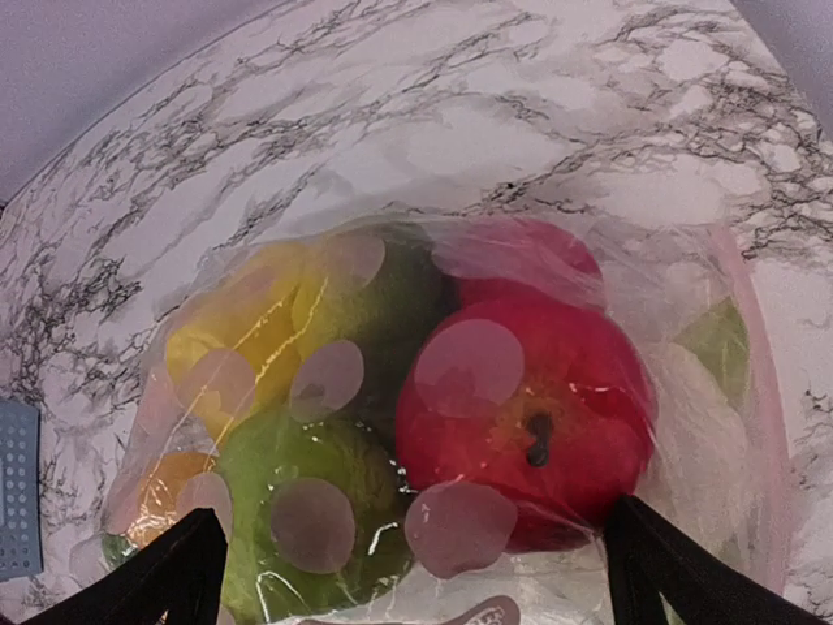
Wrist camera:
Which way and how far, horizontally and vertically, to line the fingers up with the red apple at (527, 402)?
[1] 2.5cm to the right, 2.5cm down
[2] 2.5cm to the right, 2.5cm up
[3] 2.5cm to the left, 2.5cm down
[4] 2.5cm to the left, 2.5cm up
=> [2] 2.5cm to the right, 2.5cm up
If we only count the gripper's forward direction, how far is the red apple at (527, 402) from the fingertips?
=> 1.6cm
